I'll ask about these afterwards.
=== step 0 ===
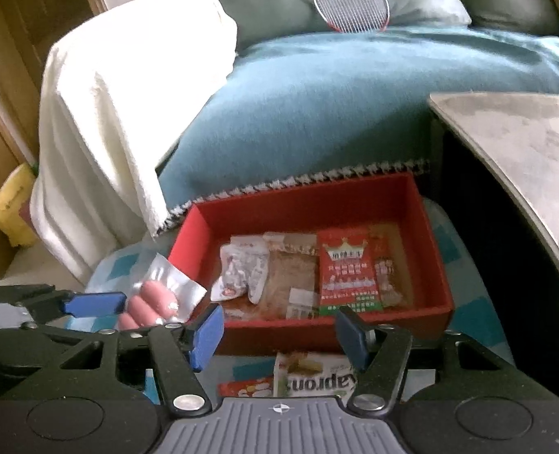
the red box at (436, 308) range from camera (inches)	8.2
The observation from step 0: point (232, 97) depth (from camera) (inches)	16.7
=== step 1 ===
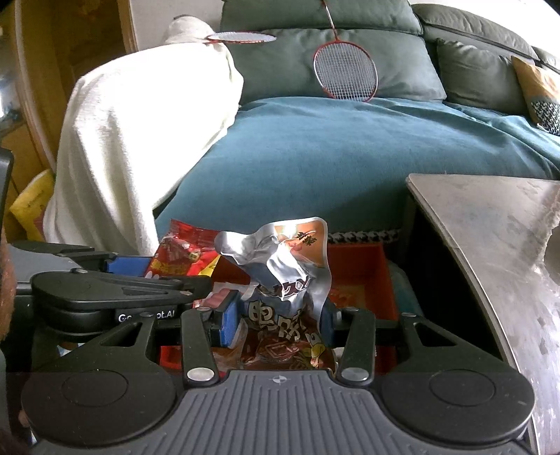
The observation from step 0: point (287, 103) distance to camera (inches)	14.1
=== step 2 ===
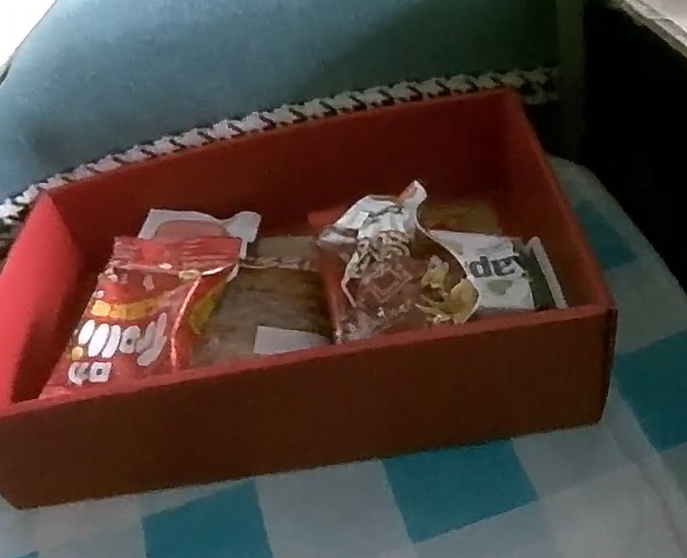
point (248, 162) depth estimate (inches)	16.4
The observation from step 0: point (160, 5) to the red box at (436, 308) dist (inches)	24.4
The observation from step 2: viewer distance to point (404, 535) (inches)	11.0
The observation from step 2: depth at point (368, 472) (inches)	11.9
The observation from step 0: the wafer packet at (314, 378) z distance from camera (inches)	9.7
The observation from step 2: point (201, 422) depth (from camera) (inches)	11.3
